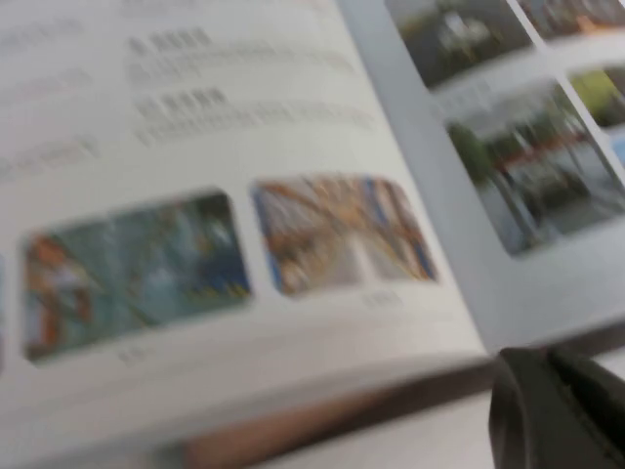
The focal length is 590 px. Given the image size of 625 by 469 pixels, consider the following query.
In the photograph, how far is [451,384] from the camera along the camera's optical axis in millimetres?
206

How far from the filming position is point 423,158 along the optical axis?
249 mm

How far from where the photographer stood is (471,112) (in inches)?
9.95

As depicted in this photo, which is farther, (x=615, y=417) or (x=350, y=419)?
(x=350, y=419)

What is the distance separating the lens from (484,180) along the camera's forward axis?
23.7 centimetres

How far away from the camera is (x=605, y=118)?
24.3 centimetres

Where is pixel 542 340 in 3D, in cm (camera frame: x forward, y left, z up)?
(20.6, -8.1, -3.4)

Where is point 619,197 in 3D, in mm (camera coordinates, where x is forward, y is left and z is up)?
(222, -116, 16)

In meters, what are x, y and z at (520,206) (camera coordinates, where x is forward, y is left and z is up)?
(0.228, -0.081, 0.014)

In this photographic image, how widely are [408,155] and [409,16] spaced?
82mm

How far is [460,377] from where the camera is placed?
0.21 meters

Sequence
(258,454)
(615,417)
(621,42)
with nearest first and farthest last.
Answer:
1. (615,417)
2. (258,454)
3. (621,42)

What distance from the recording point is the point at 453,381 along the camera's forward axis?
0.679ft

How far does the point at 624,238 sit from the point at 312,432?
13.0cm

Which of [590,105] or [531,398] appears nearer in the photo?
[531,398]

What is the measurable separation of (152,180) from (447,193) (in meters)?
0.12

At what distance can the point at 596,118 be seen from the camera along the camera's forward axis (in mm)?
243

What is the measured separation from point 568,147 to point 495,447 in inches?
6.35

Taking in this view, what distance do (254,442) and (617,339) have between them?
13.2cm

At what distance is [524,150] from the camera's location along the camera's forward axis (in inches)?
9.37

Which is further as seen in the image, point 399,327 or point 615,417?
point 399,327

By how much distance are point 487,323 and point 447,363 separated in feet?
0.09

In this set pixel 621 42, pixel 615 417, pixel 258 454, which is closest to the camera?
pixel 615 417
